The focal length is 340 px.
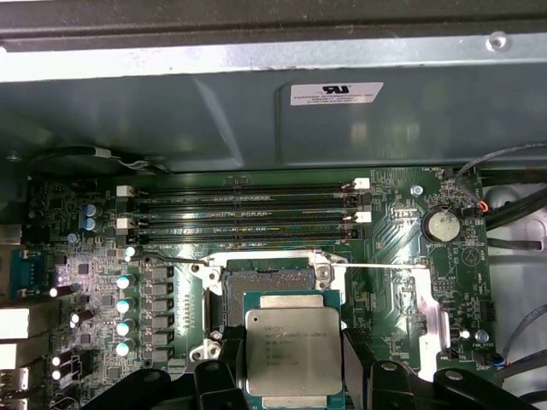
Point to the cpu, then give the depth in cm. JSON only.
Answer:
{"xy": [294, 347], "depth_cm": 14.7}

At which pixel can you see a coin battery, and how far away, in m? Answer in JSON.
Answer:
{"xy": [442, 225], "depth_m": 0.214}

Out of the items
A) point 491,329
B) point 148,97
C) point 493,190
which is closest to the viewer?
point 148,97

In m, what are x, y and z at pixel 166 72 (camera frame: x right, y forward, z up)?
(-0.025, 0.077, 0.032)

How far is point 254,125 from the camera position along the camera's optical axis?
0.479 ft

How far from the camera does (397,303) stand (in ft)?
0.708

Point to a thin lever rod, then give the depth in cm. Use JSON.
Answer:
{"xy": [175, 260], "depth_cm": 21.8}

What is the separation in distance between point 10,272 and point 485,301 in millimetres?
300

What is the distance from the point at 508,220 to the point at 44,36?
0.266 m

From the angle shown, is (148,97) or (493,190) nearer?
(148,97)

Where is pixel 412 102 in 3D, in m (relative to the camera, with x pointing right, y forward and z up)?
(0.051, 0.124, 0.040)

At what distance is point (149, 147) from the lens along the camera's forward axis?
178mm

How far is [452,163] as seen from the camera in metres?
0.220

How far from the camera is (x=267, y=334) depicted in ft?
0.488

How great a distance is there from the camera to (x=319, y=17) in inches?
2.97

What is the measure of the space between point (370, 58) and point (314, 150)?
0.368 feet

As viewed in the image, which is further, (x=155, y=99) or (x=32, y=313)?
(x=32, y=313)

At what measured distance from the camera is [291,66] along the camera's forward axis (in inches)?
3.01

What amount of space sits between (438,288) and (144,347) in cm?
19.3

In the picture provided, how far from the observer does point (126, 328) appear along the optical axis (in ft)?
0.691
